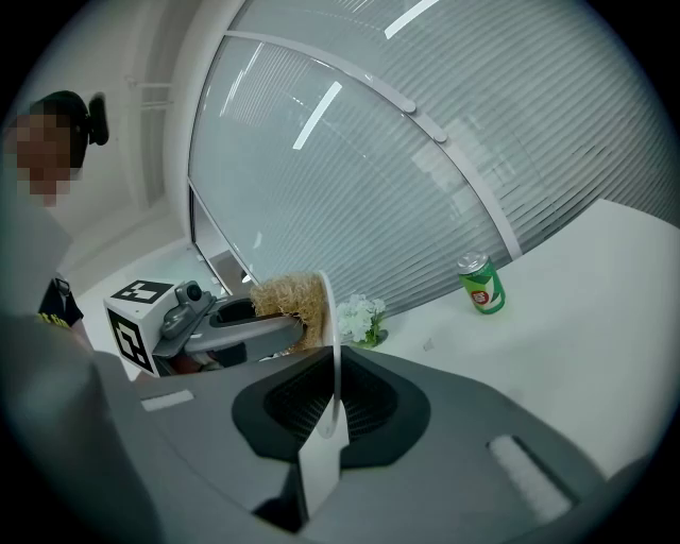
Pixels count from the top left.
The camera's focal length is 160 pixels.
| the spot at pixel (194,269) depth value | 1.480 metres |
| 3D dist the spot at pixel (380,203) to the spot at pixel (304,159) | 0.292 metres |
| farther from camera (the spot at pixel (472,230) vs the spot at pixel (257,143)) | the spot at pixel (257,143) |
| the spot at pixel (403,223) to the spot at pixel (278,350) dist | 0.420 metres |
